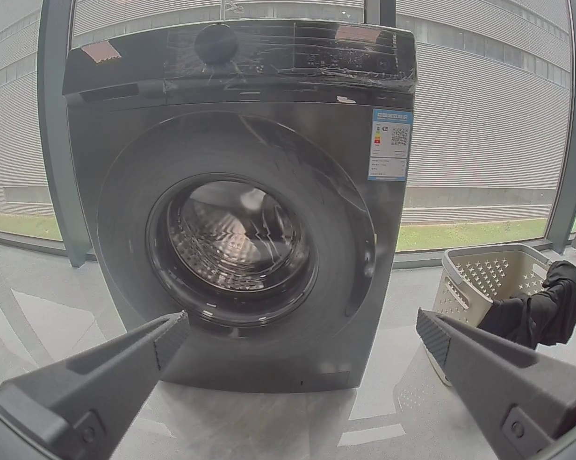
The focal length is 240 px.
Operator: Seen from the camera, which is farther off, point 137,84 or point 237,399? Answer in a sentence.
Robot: Of point 137,84 and point 237,399, the camera is farther from point 237,399.
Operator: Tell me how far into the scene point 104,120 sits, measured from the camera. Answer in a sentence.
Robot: The distance from the camera to point 104,120 is 31.1 cm.
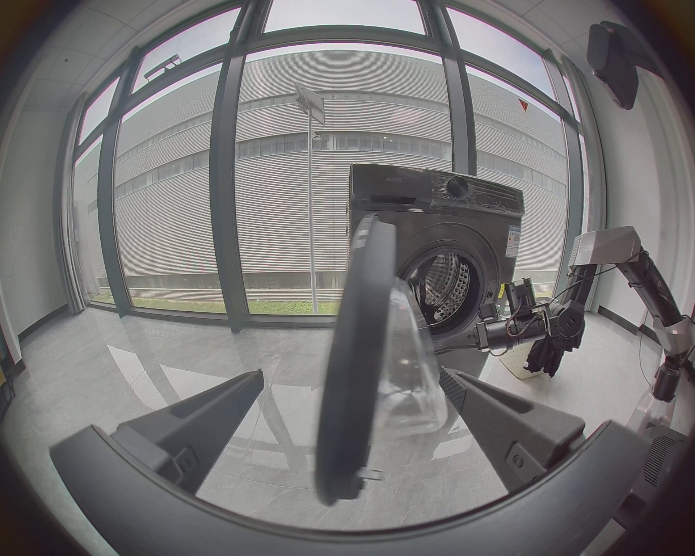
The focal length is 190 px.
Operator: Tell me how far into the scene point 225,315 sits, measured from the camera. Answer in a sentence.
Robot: The distance from the camera to point 225,315 is 125.8 cm.
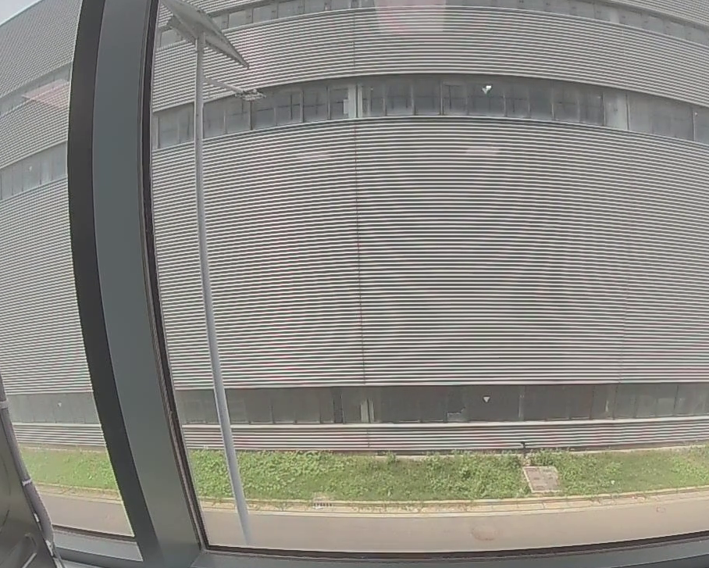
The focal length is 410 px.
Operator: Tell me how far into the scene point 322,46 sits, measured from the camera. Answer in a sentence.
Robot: The distance from the camera to point 322,46 is 77.3 cm.
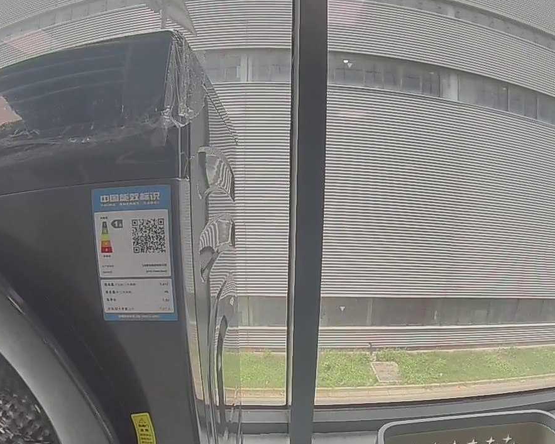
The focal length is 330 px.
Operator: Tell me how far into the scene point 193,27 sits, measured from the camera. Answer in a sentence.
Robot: The distance from the camera to point 193,27 is 88.7 cm.
